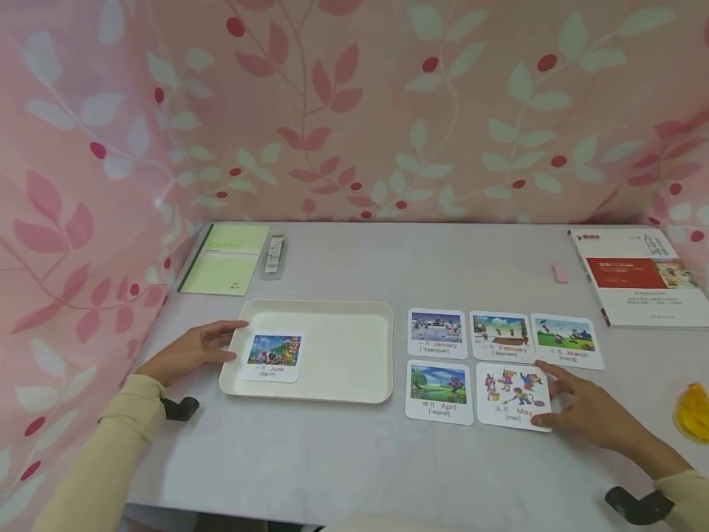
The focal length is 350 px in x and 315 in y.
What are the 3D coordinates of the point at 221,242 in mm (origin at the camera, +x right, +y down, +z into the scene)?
(-300, -58, 774)

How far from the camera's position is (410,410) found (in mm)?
520

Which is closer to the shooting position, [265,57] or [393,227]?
[265,57]

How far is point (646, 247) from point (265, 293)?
73.9cm

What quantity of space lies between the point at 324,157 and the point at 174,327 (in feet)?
1.46

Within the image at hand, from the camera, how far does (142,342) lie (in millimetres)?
612

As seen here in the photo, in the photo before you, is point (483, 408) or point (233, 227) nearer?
point (483, 408)

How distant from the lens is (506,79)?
521mm

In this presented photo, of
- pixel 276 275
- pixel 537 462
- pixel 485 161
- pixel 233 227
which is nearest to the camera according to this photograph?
pixel 537 462

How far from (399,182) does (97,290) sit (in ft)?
1.82

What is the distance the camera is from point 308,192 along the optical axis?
2.365ft

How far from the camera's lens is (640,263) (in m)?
0.66

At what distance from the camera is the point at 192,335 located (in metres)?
0.55

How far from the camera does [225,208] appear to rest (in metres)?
0.79

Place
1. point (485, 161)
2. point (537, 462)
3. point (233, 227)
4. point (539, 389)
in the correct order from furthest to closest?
point (233, 227) > point (485, 161) > point (539, 389) > point (537, 462)

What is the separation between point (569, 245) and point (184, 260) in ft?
2.65

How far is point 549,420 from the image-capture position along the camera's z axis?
47.6 centimetres

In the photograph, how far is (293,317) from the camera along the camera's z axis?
63.4cm

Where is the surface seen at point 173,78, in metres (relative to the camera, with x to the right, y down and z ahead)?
(-0.283, -0.325, 0.534)

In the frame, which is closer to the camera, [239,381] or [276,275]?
[239,381]

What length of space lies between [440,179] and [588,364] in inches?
17.11

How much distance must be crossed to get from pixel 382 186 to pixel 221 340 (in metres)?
0.45

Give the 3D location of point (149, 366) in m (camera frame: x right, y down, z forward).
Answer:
(-0.292, 0.159, 0.487)
